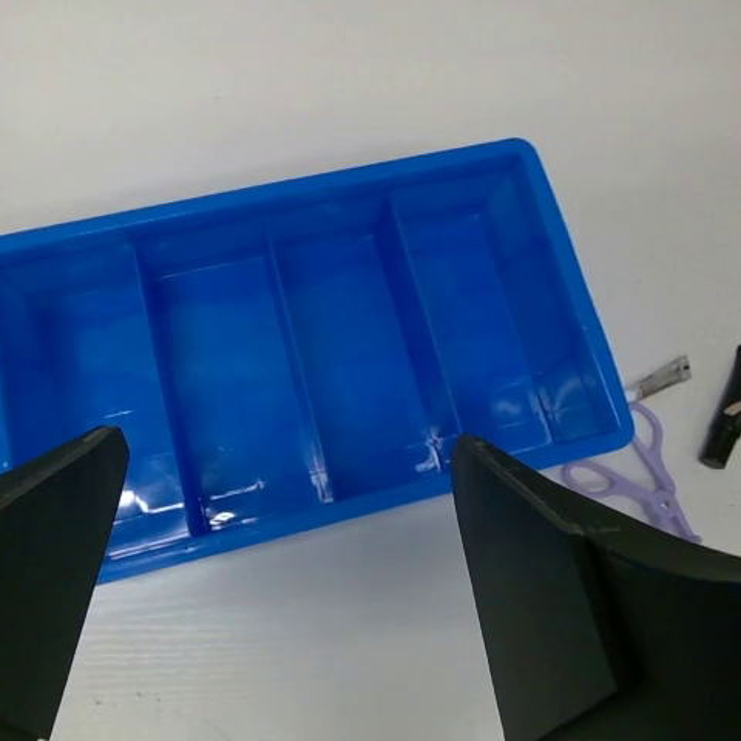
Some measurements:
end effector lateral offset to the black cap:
Right 293 mm
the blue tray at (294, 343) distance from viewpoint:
387 mm
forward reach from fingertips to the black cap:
153 mm
